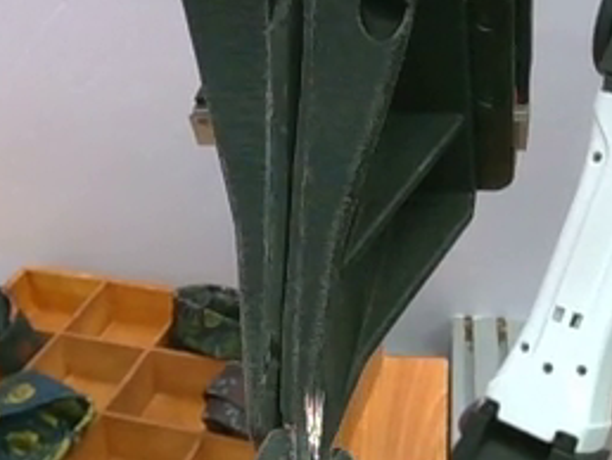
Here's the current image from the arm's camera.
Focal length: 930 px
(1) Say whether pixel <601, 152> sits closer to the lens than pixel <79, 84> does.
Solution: yes
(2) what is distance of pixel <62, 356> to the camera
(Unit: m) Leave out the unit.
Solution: 0.774
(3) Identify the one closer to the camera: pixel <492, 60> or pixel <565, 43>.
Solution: pixel <492, 60>
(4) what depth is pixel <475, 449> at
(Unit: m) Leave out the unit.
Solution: 0.512
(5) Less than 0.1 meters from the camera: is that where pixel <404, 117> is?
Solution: no
